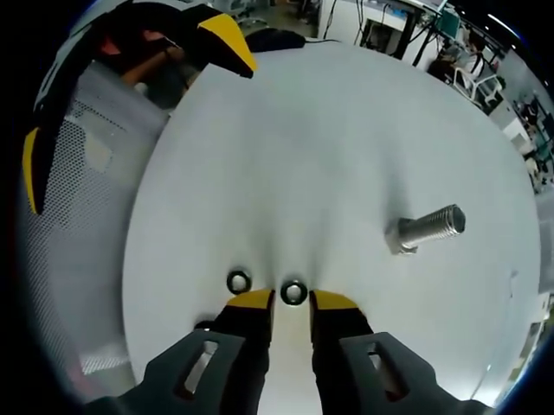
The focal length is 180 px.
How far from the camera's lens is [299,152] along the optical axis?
0.154m

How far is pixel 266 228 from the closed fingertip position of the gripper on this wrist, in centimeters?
5.3

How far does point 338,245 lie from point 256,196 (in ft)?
0.240

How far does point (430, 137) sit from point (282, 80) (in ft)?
0.668

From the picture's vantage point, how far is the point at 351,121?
0.546 feet

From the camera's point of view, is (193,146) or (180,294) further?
(193,146)

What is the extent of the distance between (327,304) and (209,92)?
0.253 metres

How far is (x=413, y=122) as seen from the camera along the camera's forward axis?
17.1 centimetres

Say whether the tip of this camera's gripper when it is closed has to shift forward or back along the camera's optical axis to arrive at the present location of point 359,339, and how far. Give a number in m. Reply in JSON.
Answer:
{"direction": "back", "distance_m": 0.072}

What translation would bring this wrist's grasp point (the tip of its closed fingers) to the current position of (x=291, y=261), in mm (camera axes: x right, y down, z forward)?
(2, -26, 3)

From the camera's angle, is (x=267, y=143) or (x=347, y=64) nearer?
(x=267, y=143)

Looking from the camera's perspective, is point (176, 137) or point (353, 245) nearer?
point (353, 245)

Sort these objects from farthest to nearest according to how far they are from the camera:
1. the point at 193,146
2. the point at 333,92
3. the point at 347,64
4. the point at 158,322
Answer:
the point at 347,64
the point at 333,92
the point at 193,146
the point at 158,322

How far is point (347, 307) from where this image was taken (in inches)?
3.11

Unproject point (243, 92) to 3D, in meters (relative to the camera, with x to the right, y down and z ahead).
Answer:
(-0.047, -0.142, 0.182)

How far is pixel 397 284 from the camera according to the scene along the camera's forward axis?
0.121 m

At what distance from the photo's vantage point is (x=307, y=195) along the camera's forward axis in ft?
0.468

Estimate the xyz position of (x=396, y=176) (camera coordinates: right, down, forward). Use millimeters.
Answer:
(107, -33, 148)

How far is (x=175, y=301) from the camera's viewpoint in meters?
0.119

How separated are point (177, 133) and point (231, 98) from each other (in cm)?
7.3

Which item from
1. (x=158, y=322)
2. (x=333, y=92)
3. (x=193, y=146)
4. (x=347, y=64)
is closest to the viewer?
(x=158, y=322)

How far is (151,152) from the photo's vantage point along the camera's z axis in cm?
16.5

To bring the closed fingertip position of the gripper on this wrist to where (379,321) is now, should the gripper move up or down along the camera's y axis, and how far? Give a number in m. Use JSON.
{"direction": "down", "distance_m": 0.026}

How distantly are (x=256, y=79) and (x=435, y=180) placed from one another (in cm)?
24.5

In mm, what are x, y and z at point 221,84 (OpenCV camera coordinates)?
(-82, -168, 190)

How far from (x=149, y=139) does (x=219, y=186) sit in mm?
125

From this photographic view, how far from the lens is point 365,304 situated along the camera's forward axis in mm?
117
